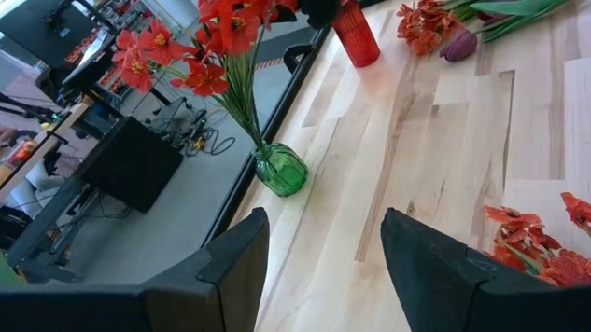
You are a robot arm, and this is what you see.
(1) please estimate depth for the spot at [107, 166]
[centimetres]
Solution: The spot at [107, 166] sits about 233.4 cm away.
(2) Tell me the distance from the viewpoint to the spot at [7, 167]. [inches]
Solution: Approximately 85.8 in.
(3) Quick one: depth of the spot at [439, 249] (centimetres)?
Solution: Around 7.3 cm.
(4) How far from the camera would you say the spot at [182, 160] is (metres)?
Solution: The depth is 2.770 m.
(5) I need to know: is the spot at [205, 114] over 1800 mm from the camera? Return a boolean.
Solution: True
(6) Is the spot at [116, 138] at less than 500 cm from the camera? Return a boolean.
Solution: True
